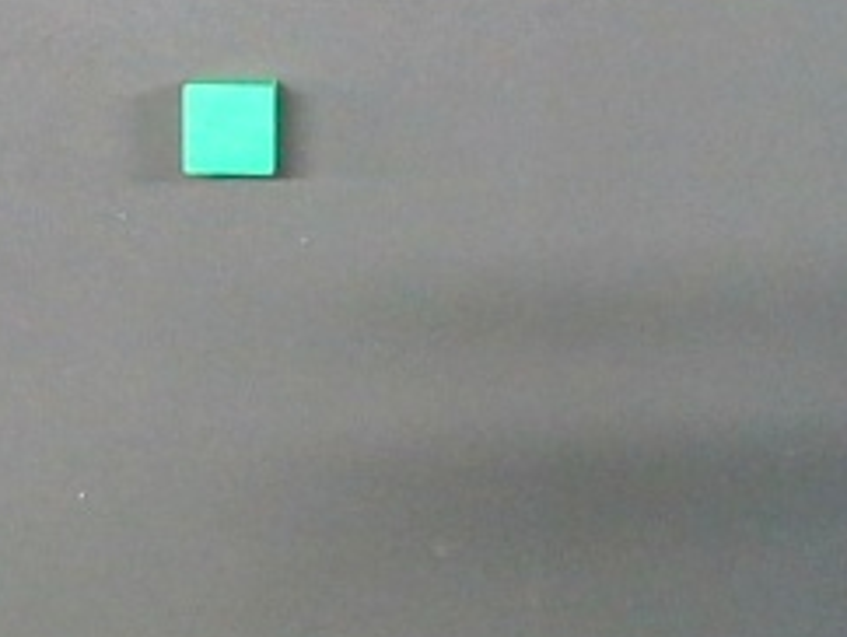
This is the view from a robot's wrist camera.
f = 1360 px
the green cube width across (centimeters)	4
